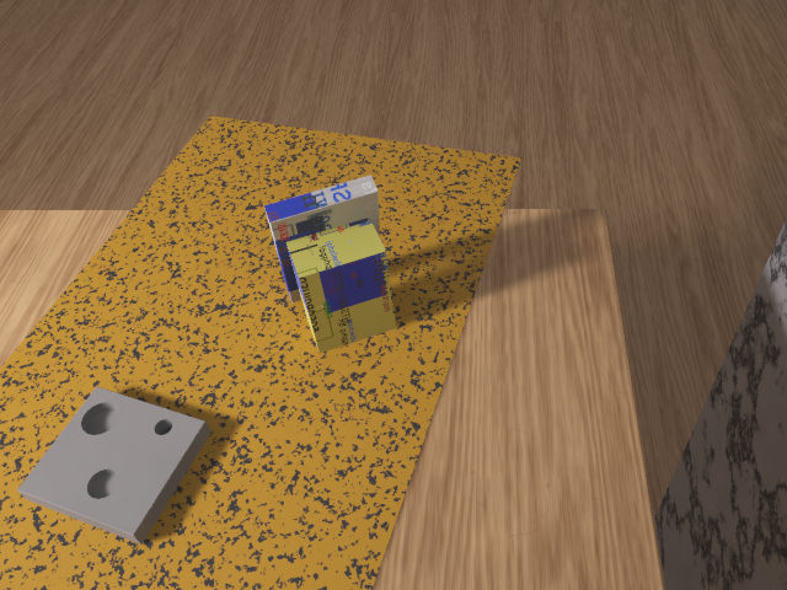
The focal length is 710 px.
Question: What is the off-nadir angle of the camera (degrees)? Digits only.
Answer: 42

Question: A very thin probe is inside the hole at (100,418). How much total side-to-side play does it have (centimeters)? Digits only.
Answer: 2.6

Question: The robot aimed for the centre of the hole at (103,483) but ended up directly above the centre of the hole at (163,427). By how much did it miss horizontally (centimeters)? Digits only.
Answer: 5.2

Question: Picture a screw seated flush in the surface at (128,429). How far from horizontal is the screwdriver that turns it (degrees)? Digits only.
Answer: 90

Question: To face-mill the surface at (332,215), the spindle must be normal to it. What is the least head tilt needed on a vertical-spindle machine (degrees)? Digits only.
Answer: 76

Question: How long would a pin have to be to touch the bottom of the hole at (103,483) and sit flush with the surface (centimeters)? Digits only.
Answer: 0.7

